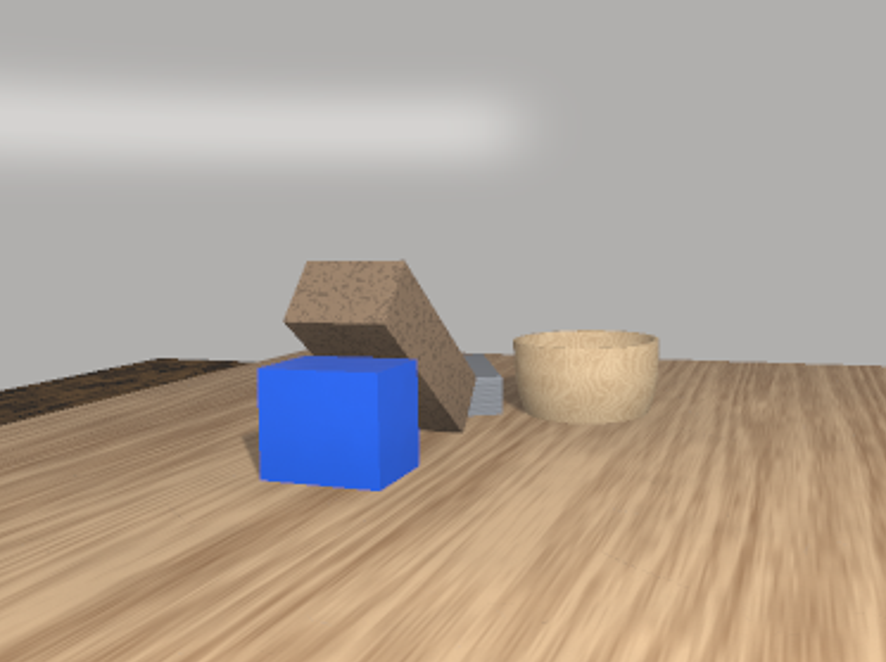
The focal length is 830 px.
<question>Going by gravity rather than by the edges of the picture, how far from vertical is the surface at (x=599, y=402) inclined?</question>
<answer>13 deg.</answer>
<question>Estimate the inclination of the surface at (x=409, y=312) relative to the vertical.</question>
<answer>0 deg.</answer>
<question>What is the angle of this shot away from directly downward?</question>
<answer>83 deg.</answer>
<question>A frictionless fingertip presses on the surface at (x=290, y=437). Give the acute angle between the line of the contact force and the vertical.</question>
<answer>90 deg.</answer>
